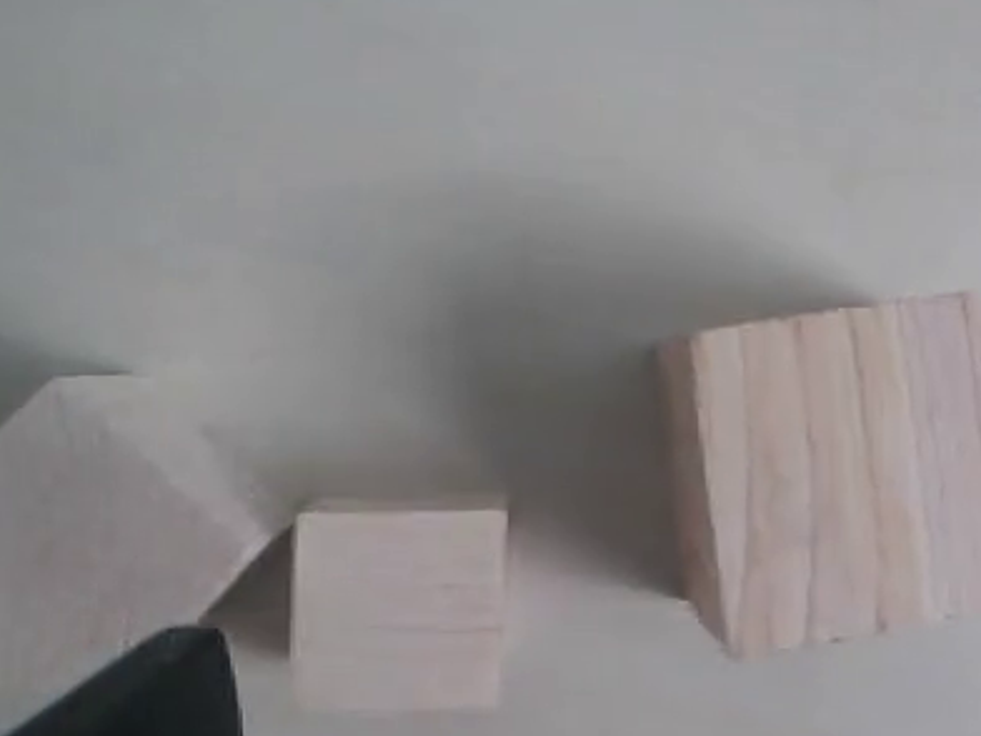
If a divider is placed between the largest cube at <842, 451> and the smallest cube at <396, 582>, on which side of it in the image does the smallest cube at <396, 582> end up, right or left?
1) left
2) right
1
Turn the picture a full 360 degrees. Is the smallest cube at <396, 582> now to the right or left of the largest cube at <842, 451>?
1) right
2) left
2
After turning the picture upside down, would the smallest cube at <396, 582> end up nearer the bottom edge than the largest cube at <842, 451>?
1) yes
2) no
2
